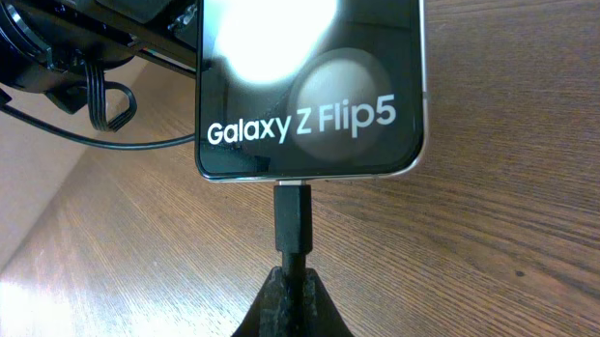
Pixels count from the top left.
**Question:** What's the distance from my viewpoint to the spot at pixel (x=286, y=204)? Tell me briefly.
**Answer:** It's roughly 9.2 cm from the lens.

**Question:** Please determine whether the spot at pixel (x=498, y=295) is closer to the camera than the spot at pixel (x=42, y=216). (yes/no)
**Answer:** yes

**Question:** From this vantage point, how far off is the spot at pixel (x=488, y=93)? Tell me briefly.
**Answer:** 20.4 cm, roughly.

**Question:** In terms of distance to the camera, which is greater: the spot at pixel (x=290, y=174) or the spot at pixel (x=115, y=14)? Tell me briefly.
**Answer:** The spot at pixel (x=115, y=14) sits farther back.

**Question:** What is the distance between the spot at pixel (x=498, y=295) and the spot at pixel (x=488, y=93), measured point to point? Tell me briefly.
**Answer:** Straight line: 12.7 cm.

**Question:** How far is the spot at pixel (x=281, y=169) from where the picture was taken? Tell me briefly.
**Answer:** The spot at pixel (x=281, y=169) sits about 8.6 cm away.

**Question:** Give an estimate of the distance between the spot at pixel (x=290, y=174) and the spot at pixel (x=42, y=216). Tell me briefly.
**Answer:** Close to 74.5 cm.

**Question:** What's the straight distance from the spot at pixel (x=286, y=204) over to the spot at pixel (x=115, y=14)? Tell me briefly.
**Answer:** Looks like 9.0 cm.

